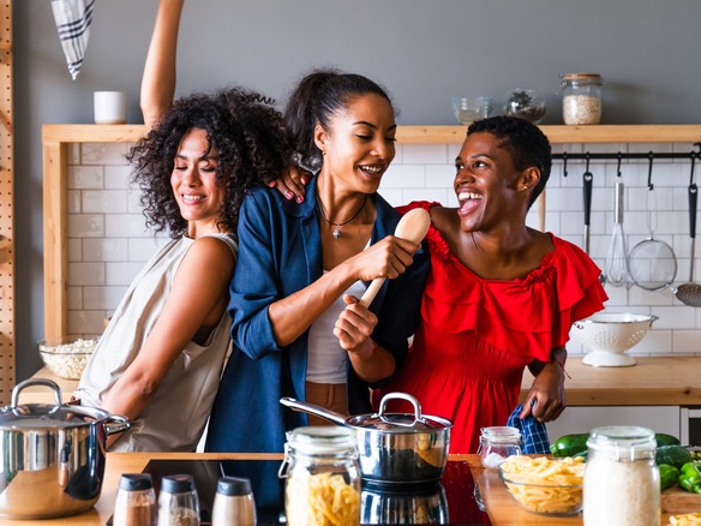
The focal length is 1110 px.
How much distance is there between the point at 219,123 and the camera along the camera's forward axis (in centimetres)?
270

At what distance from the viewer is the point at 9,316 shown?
4409 mm

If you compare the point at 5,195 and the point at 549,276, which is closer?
the point at 549,276

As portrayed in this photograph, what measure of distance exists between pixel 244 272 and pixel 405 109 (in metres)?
2.07

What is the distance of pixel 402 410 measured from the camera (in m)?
3.03

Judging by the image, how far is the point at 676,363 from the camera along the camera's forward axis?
442 centimetres

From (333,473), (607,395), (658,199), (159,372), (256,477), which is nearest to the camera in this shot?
(333,473)

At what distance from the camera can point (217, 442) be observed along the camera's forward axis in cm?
274

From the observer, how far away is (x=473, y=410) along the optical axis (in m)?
2.80

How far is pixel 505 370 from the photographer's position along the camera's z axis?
9.34 ft

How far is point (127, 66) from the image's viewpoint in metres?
4.46

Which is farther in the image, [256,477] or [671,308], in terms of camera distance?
[671,308]

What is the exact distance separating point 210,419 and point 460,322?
2.18 feet

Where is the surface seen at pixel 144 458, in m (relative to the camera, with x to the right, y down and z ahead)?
(-0.42, 0.40, 2.29)

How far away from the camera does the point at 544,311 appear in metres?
2.80

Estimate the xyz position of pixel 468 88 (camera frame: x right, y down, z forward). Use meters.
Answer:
(0.48, -0.71, 4.52)

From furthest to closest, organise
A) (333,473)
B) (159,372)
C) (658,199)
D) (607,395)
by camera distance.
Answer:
(658,199) → (607,395) → (159,372) → (333,473)

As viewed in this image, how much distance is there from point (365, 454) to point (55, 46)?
9.76 ft

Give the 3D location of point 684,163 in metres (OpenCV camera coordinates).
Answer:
(1.37, -0.41, 4.58)

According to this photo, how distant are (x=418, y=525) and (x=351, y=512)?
0.18 m

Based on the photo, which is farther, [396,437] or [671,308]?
[671,308]

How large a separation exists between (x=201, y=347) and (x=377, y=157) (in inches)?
24.0

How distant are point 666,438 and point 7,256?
2.92 meters
